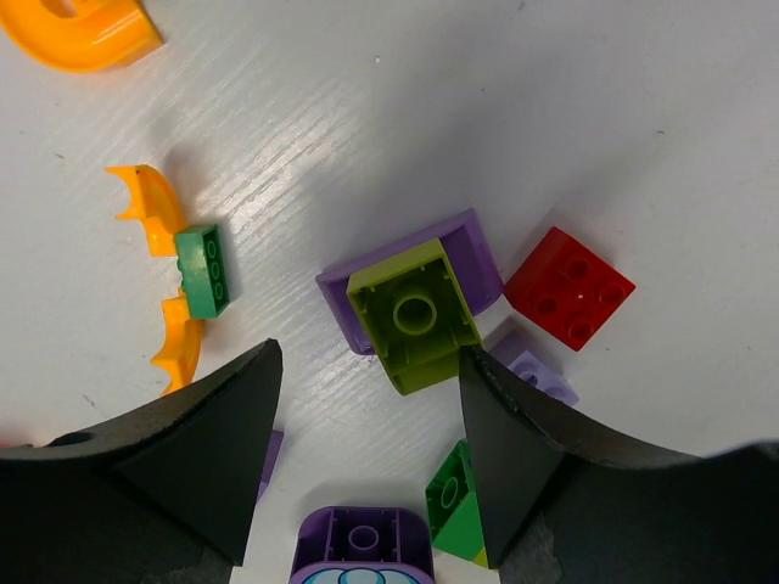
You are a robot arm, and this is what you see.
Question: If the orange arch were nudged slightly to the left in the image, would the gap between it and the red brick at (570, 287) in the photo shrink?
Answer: No.

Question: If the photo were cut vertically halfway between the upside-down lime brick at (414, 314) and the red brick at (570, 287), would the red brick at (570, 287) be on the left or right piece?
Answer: Right.

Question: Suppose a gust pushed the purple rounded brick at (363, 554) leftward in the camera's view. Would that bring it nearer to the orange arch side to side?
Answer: Yes.

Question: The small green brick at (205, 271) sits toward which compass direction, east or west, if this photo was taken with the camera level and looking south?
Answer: East.

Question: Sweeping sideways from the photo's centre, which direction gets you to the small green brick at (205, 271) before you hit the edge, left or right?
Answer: Left.

